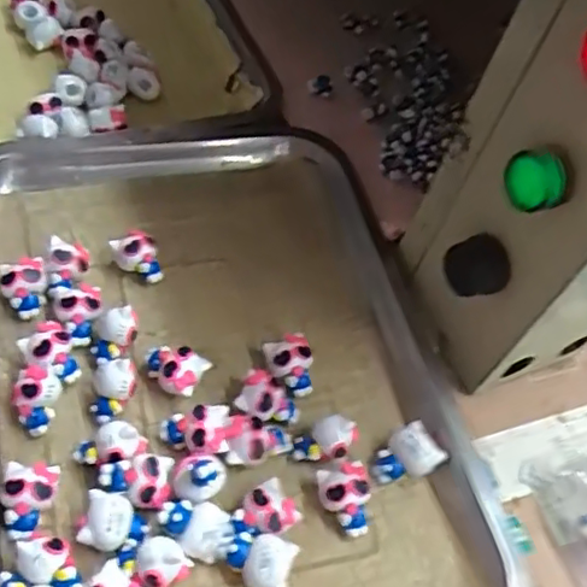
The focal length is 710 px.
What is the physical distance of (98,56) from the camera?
1.766 feet

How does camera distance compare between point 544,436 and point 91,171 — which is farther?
point 91,171

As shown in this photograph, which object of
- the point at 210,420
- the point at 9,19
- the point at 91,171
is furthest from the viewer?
the point at 9,19

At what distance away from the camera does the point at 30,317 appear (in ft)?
1.280

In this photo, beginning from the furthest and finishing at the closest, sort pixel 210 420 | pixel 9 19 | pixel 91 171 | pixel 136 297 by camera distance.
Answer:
pixel 9 19, pixel 91 171, pixel 136 297, pixel 210 420

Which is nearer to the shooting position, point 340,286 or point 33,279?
point 33,279

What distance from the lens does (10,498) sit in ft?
1.039

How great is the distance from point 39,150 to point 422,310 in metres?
0.267

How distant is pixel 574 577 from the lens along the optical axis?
1.230ft

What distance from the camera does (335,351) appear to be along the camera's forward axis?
0.421 metres

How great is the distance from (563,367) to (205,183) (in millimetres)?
259

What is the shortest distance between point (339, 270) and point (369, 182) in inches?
3.10

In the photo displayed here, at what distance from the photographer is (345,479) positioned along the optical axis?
1.164 feet

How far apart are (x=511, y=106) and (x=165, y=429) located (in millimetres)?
233

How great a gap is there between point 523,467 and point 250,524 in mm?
164

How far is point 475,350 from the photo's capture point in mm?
391

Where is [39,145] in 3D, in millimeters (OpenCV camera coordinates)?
(-168, -98, 457)

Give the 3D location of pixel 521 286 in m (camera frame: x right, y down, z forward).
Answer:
(0.112, -0.003, 0.363)

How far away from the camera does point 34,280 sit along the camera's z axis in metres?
0.392

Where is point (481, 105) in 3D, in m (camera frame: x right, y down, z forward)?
(0.093, -0.094, 0.366)

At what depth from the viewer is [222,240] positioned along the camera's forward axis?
1.517 ft

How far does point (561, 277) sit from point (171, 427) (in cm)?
20.2
